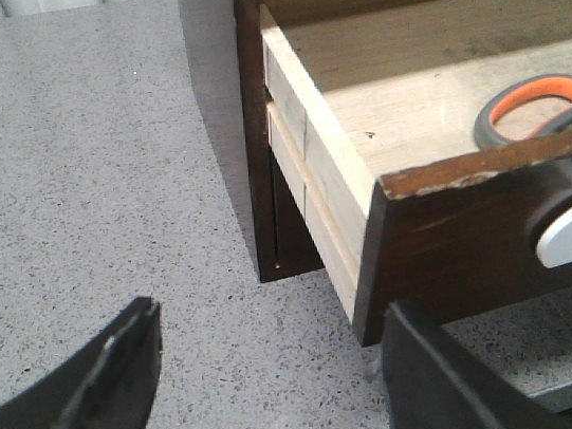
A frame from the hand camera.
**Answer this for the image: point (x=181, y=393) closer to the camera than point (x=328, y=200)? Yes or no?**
No

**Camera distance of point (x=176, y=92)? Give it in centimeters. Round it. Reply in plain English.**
Seen from the camera, point (x=176, y=92) lies at a depth of 53 cm.

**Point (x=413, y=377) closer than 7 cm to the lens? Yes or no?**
No

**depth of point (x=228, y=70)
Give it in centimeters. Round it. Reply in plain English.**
The depth of point (x=228, y=70) is 27 cm.

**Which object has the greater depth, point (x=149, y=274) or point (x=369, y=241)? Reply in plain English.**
For point (x=149, y=274) versus point (x=369, y=241), the deeper object is point (x=149, y=274).

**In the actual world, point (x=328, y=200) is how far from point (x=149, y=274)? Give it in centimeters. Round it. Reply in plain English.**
The distance from point (x=328, y=200) to point (x=149, y=274) is 21 cm.

